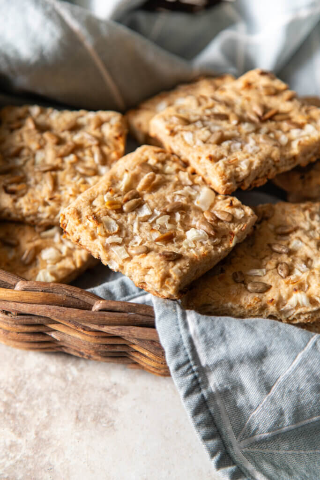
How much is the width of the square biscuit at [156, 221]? ~58 mm
